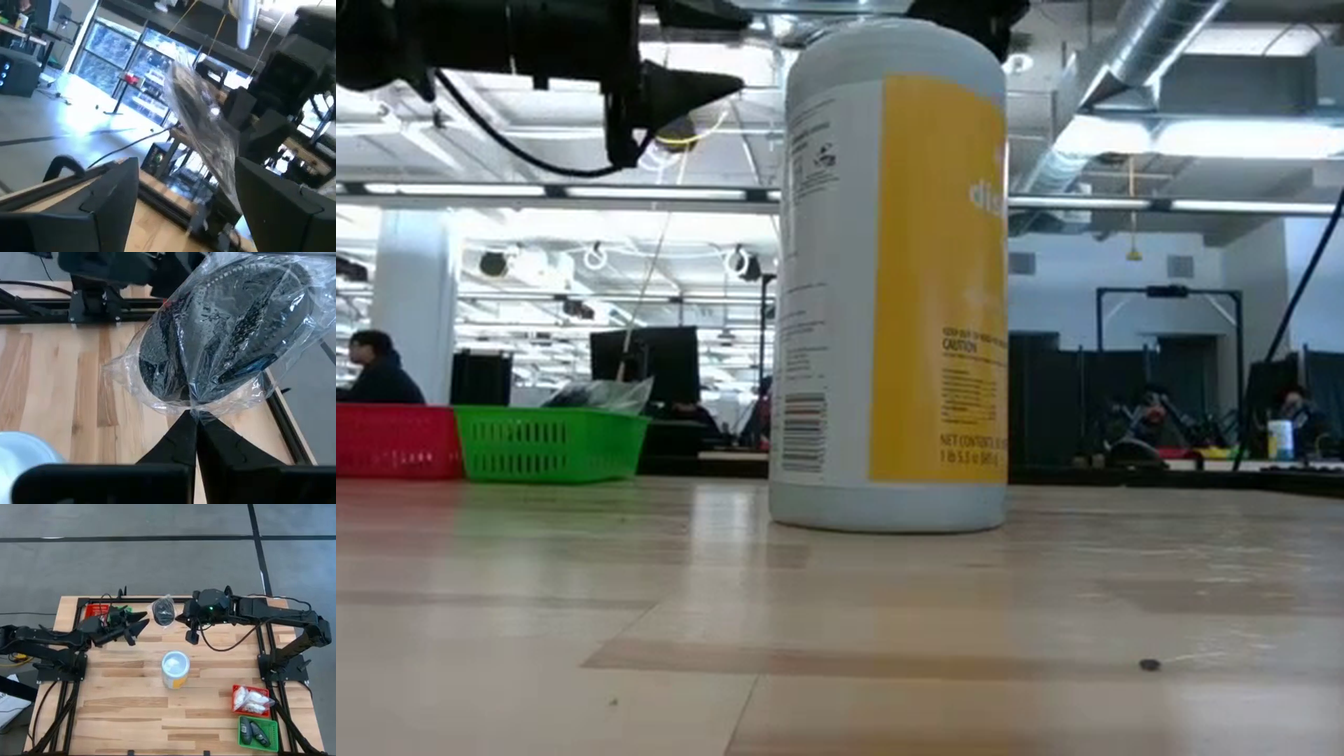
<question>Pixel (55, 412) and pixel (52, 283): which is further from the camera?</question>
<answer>pixel (52, 283)</answer>
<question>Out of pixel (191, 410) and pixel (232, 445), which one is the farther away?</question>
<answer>pixel (191, 410)</answer>
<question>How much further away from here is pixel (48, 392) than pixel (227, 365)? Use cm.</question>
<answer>34.5</answer>
